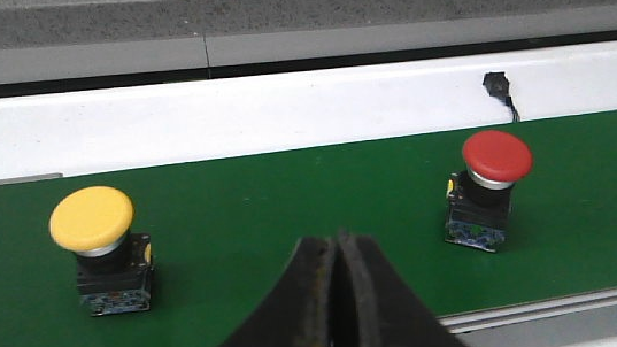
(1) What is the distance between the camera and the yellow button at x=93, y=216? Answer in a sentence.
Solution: The camera sees the yellow button at x=93, y=216 at a depth of 28.7 centimetres.
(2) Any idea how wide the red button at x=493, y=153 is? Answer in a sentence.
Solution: A grasp on the red button at x=493, y=153 requires a jaw opening of about 3.9 centimetres.
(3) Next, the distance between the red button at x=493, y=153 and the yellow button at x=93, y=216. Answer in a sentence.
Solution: The distance separating the red button at x=493, y=153 and the yellow button at x=93, y=216 is roughly 22.1 centimetres.
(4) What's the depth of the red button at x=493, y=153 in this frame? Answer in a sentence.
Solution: The red button at x=493, y=153 has a depth from the camera of 32.9 centimetres.
